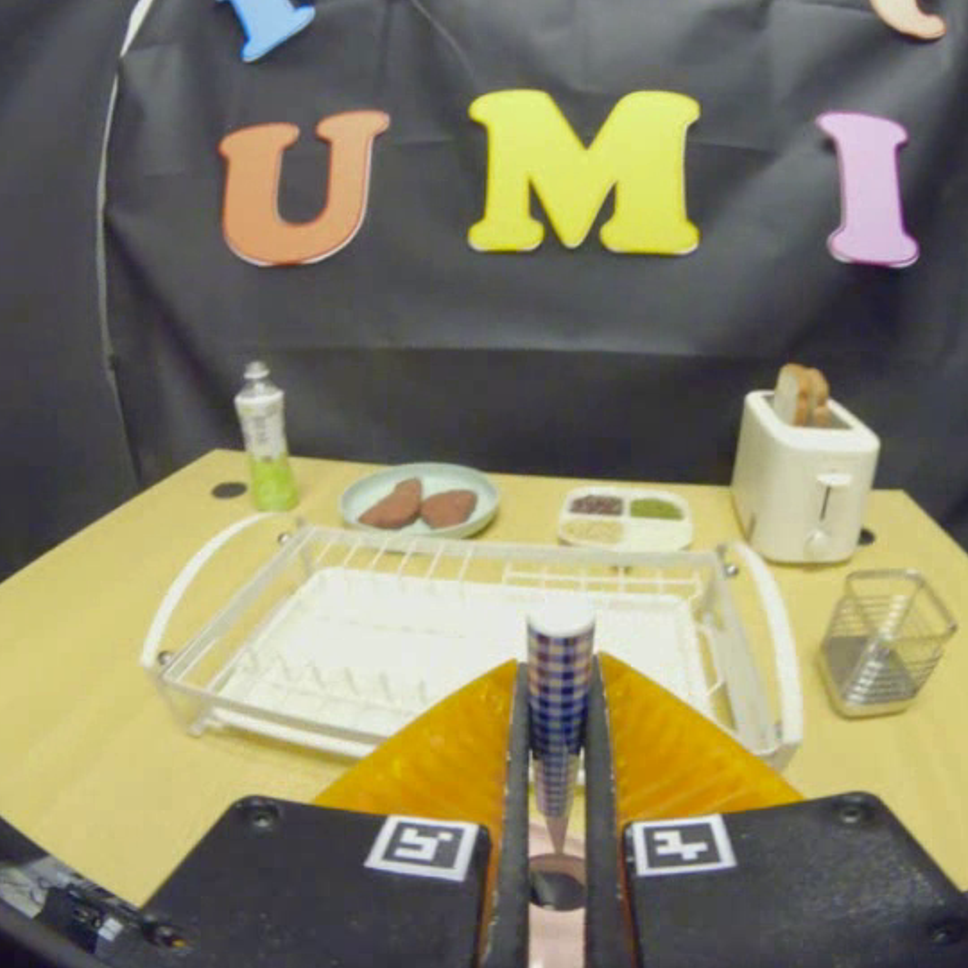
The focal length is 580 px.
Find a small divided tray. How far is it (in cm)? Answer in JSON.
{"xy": [624, 517], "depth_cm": 69.1}
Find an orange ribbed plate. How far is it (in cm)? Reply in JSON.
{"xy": [680, 760], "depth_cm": 8.5}
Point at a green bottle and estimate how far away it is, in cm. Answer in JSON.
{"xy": [266, 438], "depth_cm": 63.2}
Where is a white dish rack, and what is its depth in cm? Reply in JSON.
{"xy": [456, 635], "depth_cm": 44.9}
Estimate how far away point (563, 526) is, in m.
0.664
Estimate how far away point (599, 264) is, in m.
0.838
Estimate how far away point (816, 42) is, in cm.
68.0
